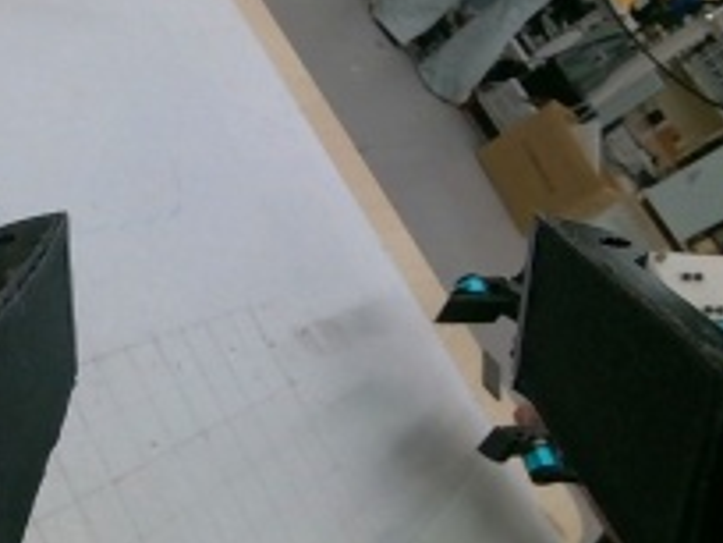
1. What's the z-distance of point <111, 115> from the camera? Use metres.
About 0.407m.
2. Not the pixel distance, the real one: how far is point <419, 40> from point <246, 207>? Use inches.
About 121.5in.
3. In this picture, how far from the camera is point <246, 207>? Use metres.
About 0.469m.
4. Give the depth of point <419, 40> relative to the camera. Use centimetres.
About 338.4cm.
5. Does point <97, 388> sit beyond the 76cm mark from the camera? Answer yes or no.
No.
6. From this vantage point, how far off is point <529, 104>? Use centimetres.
About 352.1cm.
